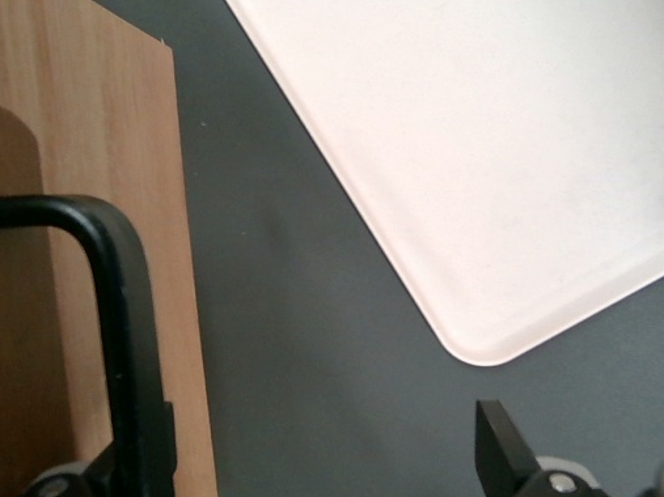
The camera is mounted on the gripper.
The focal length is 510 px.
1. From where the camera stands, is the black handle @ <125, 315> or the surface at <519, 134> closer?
The black handle @ <125, 315>.
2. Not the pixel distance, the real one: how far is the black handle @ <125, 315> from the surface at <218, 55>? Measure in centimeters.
30.8 centimetres.
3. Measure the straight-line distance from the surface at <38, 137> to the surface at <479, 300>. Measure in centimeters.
29.2 centimetres.
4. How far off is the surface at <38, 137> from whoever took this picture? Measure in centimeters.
14.0 centimetres.
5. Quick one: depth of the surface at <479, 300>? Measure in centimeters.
35.6 centimetres.
